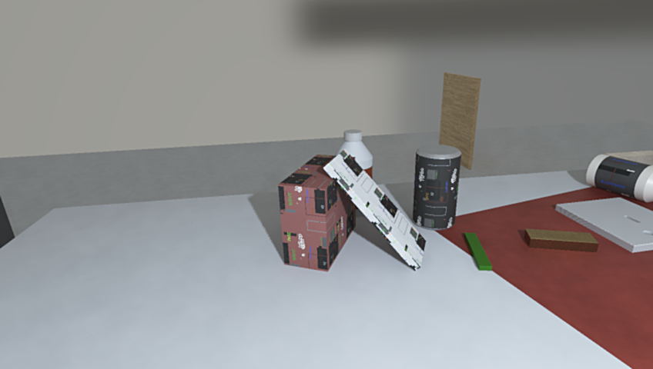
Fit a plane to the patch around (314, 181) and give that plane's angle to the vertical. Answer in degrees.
90 deg.
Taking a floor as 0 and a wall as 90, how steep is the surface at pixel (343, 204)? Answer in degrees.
90 deg.
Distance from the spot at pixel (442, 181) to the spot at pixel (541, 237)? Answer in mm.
154 mm.
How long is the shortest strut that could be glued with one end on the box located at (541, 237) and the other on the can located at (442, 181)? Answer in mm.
99 mm.
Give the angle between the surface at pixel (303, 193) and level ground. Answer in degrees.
90 deg.
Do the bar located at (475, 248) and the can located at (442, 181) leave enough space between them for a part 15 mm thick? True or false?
True.
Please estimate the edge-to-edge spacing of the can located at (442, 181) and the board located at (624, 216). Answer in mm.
184 mm.
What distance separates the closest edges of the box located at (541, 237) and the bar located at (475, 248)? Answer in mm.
68 mm.
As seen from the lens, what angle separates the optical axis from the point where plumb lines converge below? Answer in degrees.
70 deg.
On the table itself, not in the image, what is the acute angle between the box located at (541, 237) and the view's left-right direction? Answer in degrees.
13 deg.
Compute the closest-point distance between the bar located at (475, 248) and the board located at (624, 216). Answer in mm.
180 mm.
